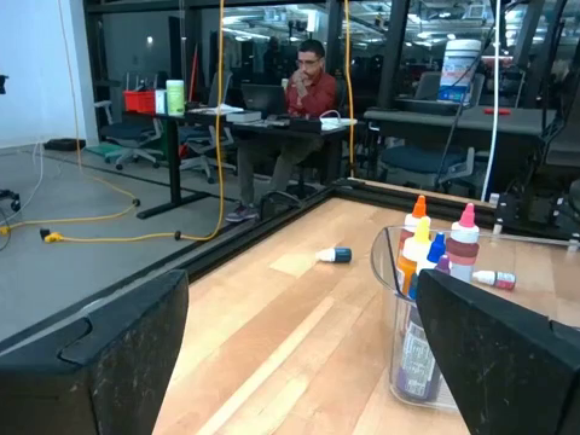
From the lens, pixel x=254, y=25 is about 359 centimeters away.
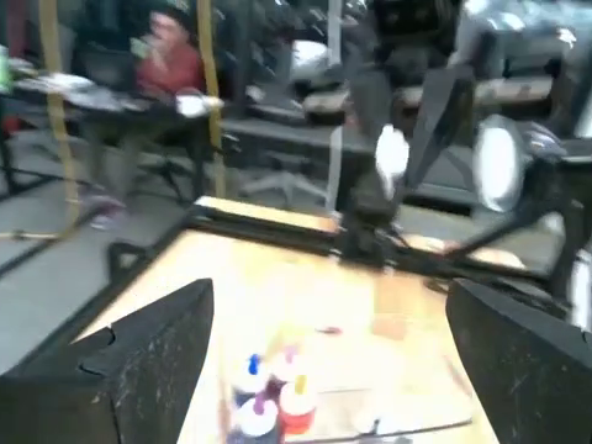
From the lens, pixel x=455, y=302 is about 10 centimeters away.
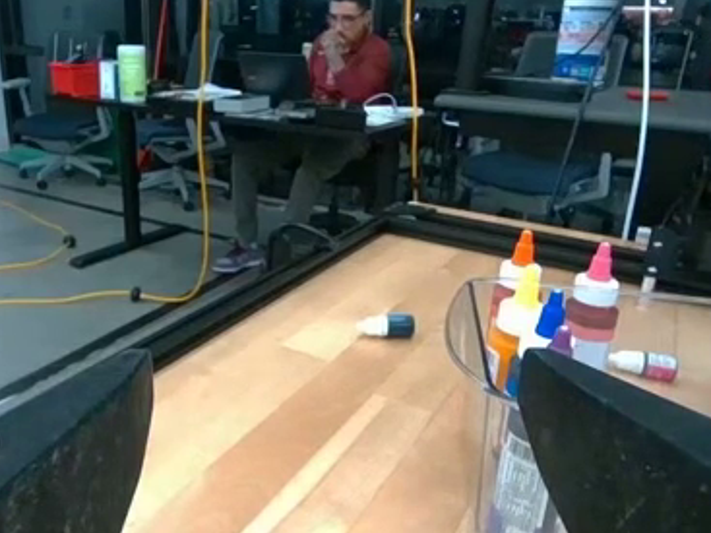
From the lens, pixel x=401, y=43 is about 270 centimeters away.
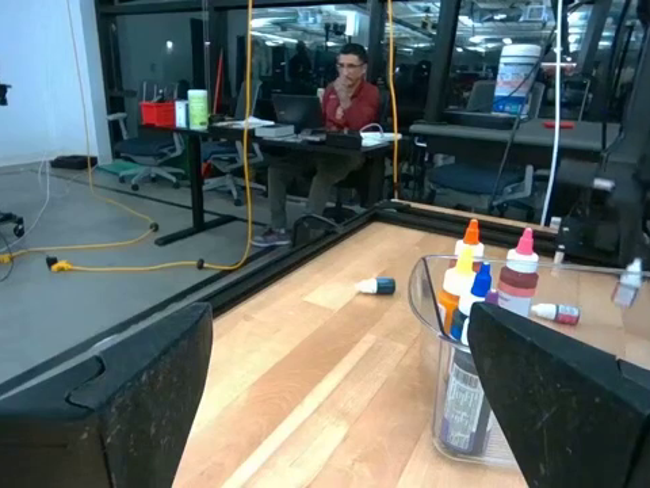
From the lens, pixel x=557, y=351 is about 8 centimeters away.
